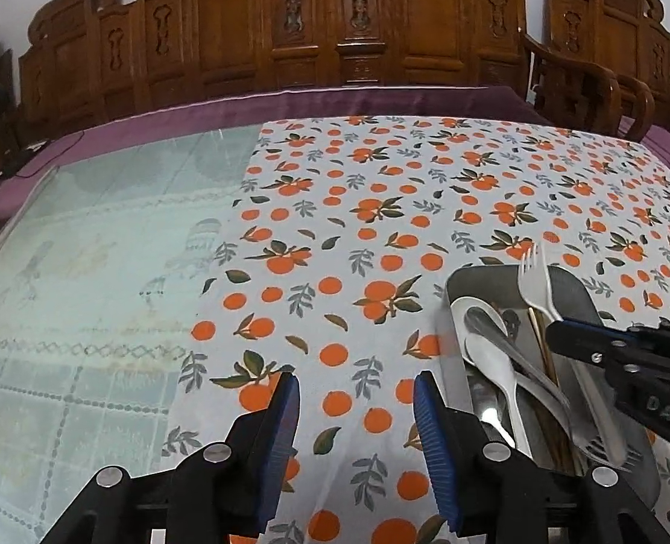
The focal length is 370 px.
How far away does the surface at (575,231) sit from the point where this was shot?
It's about 381 millimeters away.
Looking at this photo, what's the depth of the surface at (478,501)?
The camera is 65 millimeters from the surface at (478,501).
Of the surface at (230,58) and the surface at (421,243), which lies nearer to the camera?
That would be the surface at (421,243).
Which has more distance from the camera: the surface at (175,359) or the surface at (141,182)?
The surface at (141,182) is further away.
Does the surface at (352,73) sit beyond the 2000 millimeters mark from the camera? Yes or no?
No.
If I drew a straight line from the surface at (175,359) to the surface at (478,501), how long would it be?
I'd say 285 millimeters.
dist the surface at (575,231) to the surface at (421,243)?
They're about 202 millimeters apart.
